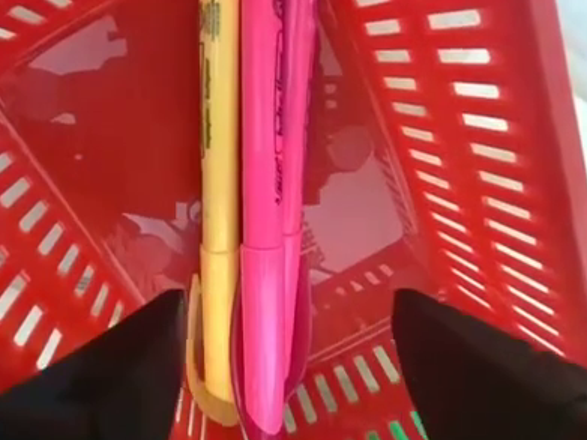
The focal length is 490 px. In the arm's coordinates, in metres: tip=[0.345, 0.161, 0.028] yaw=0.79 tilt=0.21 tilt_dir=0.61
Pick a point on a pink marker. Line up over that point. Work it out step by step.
Pink marker: at (269, 180)
Going straight down, the gripper lands at: (273, 274)
Error right in the picture ≈ -0.001 m
Error up in the picture ≈ 0.025 m
Picture right, in the arm's axes = (cos(yaw), sin(yaw)) = (cos(0.79), sin(0.79)) = (0.704, 0.710)
Picture up, in the arm's axes = (-sin(yaw), cos(yaw)) = (-0.710, 0.704)
Move = error right × picture right + error up × picture up = -0.001 × (0.704, 0.710) + 0.025 × (-0.710, 0.704) = (-0.018, 0.017) m
Goal = tip + move = (0.345, 0.161) + (-0.018, 0.017) = (0.327, 0.178) m
Distance to move = √((-0.018)² + 0.017²) = 0.025 m
Lined up before the move (within 0.02 m)? 0.025 ≥ 0.02, so no
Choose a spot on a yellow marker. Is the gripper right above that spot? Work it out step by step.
Yellow marker: at (218, 150)
Going straight down, the gripper lands at: (273, 274)
Error right in the picture ≈ -0.012 m
Error up in the picture ≈ 0.032 m
Picture right, in the arm's axes = (cos(yaw), sin(yaw)) = (cos(0.79), sin(0.79)) = (0.704, 0.710)
Picture up, in the arm's axes = (-sin(yaw), cos(yaw)) = (-0.710, 0.704)
Move = error right × picture right + error up × picture up = -0.012 × (0.704, 0.710) + 0.032 × (-0.710, 0.704) = (-0.031, 0.014) m
Goal = tip + move = (0.345, 0.161) + (-0.031, 0.014) = (0.314, 0.175) m
Distance to move = √((-0.031)² + 0.014²) = 0.034 m
Lined up (within 0.02 m)? 0.034 ≥ 0.02, so no
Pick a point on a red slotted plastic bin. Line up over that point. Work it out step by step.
Red slotted plastic bin: at (36, 210)
Going straight down, the gripper lands at: (273, 274)
Error right in the picture ≈ -0.058 m
Error up in the picture ≈ 0.019 m
Picture right, in the arm's axes = (cos(yaw), sin(yaw)) = (cos(0.79), sin(0.79)) = (0.704, 0.710)
Picture up, in the arm's axes = (-sin(yaw), cos(yaw)) = (-0.710, 0.704)
Move = error right × picture right + error up × picture up = -0.058 × (0.704, 0.710) + 0.019 × (-0.710, 0.704) = (-0.054, -0.028) m
Goal = tip + move = (0.345, 0.161) + (-0.054, -0.028) = (0.291, 0.133) m
Distance to move = √((-0.054)² + (-0.028)²) = 0.061 m
Lined up before the move (within 0.02 m)? 0.061 ≥ 0.02, so no
